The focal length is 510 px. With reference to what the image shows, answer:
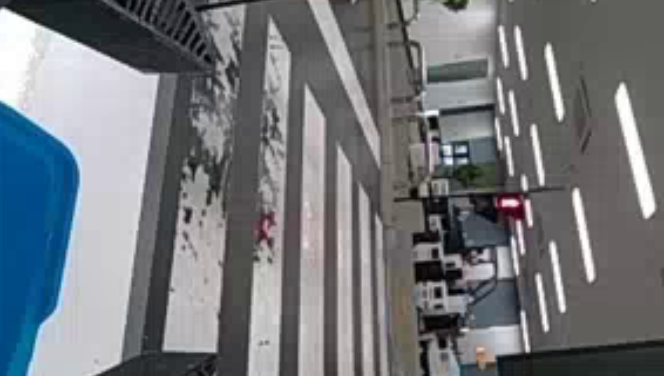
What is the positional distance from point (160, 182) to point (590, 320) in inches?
242.79

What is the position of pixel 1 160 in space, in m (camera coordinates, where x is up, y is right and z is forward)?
(0.018, -0.220, 0.374)

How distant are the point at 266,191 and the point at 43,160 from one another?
8.587 ft

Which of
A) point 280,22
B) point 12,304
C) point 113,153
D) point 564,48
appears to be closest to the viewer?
point 12,304

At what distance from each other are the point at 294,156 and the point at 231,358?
154.7cm

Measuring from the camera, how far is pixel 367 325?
5.102m

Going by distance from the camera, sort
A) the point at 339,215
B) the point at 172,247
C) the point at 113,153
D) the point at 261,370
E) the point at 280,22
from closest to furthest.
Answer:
the point at 113,153 < the point at 172,247 < the point at 261,370 < the point at 280,22 < the point at 339,215

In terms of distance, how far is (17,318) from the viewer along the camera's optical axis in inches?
13.76

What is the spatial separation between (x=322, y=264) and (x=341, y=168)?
1188 mm

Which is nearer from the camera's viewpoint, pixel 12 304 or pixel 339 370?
pixel 12 304

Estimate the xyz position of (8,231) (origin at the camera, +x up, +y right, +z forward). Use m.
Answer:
(-0.030, -0.216, 0.372)

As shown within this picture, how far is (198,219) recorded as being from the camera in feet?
7.329

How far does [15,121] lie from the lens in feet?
1.162

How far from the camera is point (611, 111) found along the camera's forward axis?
15.737 ft

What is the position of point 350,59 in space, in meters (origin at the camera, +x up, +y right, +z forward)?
(1.432, 0.227, 5.800)

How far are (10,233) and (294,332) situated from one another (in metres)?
2.903

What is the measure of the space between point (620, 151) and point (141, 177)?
5.025 meters

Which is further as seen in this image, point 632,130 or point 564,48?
point 564,48

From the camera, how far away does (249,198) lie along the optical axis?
9.083 ft

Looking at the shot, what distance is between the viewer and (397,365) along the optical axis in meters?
6.437

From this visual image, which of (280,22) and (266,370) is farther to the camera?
(280,22)

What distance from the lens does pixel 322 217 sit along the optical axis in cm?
403.4

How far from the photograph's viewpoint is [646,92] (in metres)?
3.906
